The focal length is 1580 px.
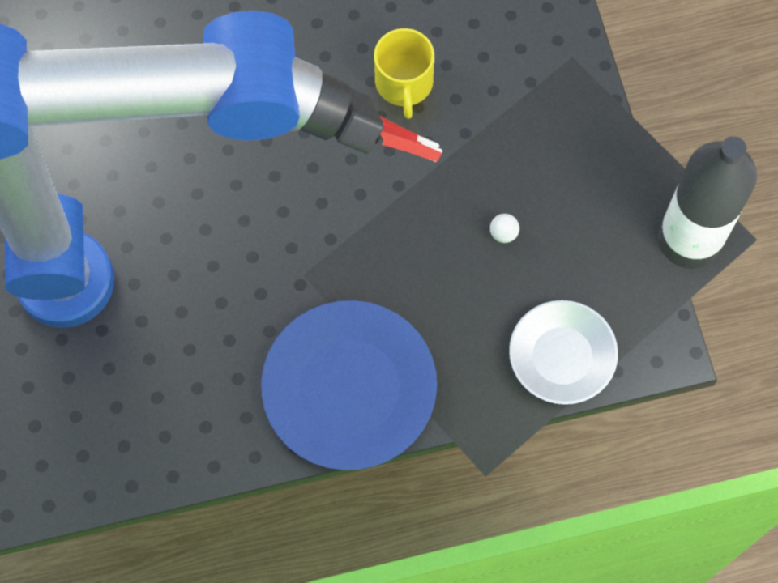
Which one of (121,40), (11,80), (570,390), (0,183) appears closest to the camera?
(11,80)

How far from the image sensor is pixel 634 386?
213.0 cm

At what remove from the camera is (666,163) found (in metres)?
2.235

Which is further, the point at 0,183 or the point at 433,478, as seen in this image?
the point at 433,478

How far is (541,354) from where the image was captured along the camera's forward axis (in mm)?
2142

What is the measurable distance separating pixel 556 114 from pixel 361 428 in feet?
1.762

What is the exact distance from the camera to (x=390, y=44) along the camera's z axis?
88.55 inches

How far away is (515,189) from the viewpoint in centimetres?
222.4

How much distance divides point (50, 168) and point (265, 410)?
0.479 meters

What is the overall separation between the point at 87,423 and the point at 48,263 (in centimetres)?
24.8

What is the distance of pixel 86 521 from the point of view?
2078 mm

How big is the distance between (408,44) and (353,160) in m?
0.185

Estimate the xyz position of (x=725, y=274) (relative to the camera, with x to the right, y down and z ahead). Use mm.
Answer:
(667, -33, 3136)

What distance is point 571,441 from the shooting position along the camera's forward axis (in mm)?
3030

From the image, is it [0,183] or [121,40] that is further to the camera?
[121,40]

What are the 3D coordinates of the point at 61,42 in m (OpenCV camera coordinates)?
(-0.476, -0.363, 2.305)

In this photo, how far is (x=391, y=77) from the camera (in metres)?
2.197
